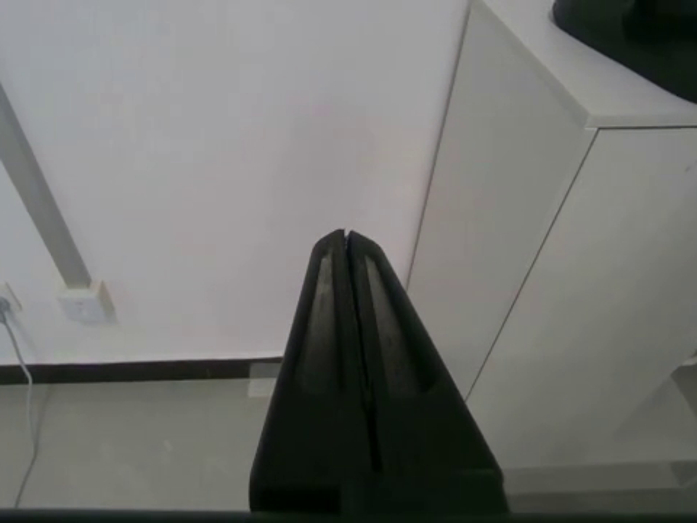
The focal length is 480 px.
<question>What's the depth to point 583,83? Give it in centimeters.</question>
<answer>About 39.8 cm.</answer>
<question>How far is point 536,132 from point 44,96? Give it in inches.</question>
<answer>About 24.0 in apart.</answer>
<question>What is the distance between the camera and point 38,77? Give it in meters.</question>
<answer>Around 0.585 m.</answer>
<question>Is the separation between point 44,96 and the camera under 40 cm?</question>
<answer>Nope</answer>
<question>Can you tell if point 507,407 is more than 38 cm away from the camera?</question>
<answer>Yep</answer>
